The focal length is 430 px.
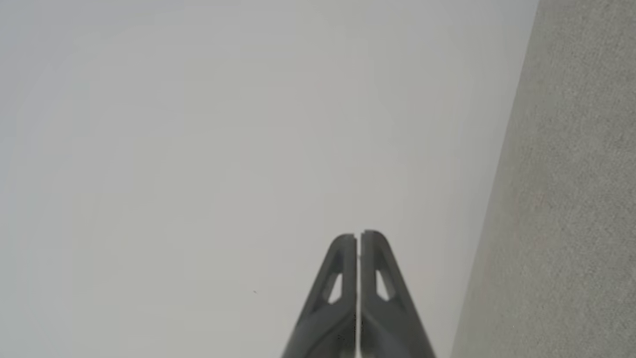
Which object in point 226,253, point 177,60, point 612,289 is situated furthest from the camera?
point 226,253

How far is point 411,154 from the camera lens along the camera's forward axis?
0.614 metres

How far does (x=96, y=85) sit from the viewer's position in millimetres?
582

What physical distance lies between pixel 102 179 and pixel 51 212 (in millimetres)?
108

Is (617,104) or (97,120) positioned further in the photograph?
(97,120)

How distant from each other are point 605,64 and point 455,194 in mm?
429

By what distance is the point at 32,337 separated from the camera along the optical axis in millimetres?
814

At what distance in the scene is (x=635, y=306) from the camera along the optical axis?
0.195 m

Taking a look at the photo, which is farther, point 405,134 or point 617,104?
point 405,134

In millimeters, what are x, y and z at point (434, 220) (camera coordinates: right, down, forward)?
(183, 66, 668)

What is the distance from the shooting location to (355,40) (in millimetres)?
542

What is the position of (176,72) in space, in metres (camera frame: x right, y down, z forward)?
(-0.182, -0.138, 0.572)

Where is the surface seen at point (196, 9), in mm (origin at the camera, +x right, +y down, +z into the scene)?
(-147, -207, 534)

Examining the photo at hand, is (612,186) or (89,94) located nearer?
(612,186)

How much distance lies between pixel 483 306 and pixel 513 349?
0.291 ft

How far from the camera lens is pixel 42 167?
0.643 m

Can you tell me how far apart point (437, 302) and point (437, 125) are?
0.333 meters

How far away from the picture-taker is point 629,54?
0.206 meters

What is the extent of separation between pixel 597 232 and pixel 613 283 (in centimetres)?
2.9

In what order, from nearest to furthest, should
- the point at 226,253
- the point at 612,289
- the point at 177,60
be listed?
the point at 612,289 < the point at 177,60 < the point at 226,253

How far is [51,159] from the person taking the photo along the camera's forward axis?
0.637 meters

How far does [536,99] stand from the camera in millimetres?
323

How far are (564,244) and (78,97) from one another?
23.46 inches
